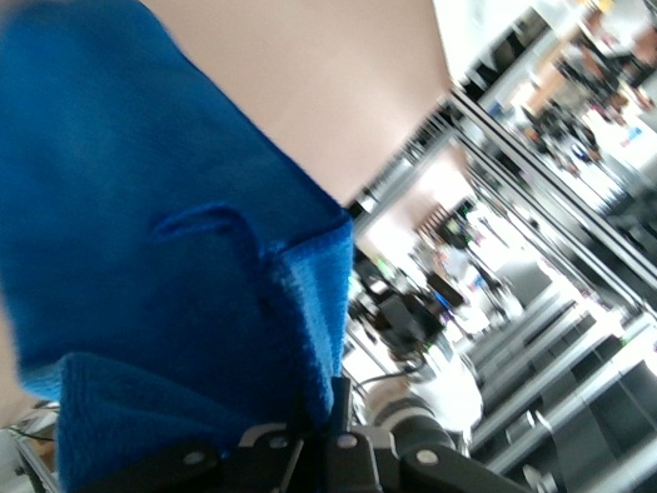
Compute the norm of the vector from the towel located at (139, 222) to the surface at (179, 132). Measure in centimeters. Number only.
4.3

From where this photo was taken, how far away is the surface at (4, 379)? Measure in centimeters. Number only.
84.2

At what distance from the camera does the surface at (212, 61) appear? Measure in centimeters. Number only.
61.9

